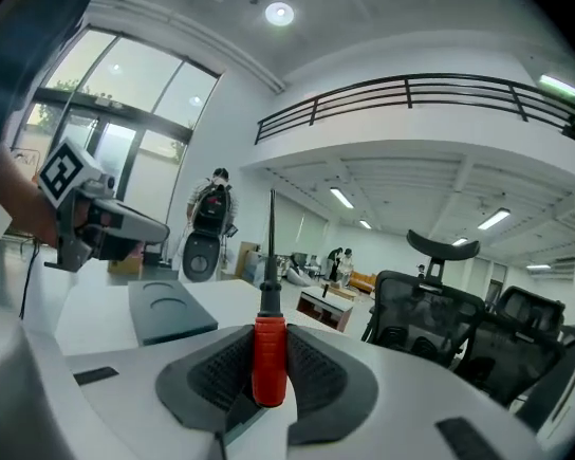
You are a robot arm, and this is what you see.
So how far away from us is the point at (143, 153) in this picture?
Roughly 2.089 metres
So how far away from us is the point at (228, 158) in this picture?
Roughly 3.106 metres
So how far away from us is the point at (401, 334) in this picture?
Roughly 0.606 metres
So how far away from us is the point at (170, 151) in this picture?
Roughly 2.429 metres
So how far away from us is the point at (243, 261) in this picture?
Roughly 3.811 metres
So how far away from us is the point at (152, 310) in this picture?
Roughly 0.244 metres
